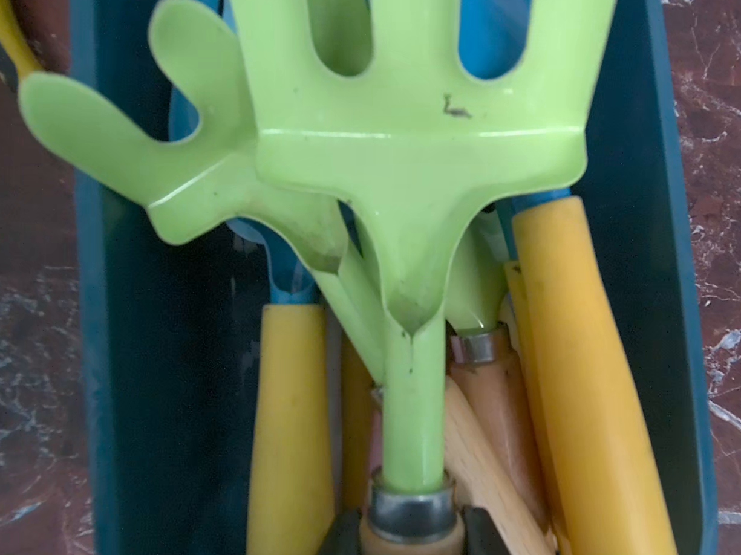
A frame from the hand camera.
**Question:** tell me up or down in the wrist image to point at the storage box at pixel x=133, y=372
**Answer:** Up

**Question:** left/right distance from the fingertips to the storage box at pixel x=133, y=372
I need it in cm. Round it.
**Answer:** Left: 7 centimeters

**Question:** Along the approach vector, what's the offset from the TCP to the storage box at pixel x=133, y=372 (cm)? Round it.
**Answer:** 2 centimeters

